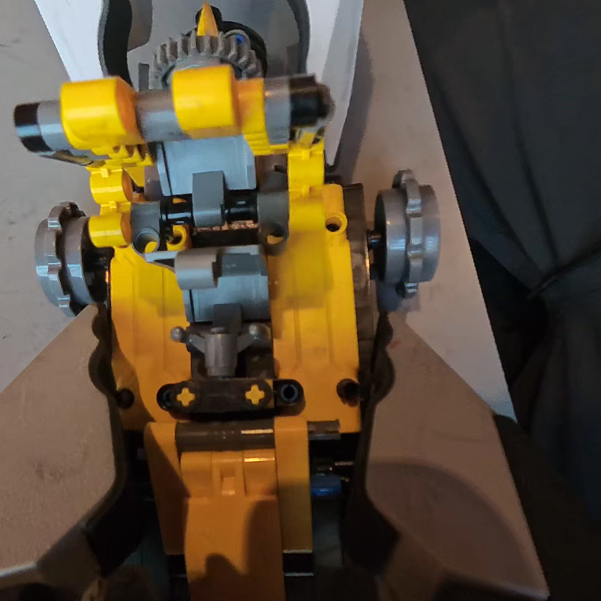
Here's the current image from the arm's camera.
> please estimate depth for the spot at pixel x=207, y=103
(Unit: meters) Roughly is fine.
It's roughly 0.09 meters from the lens.
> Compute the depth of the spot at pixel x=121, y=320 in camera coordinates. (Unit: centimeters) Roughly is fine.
Approximately 11 centimeters.
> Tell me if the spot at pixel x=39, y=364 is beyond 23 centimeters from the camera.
no
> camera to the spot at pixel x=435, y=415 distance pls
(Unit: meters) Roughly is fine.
0.09 meters, roughly.
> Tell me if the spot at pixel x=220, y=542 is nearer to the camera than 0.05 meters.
no
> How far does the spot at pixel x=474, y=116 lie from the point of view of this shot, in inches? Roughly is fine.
Approximately 12 inches.
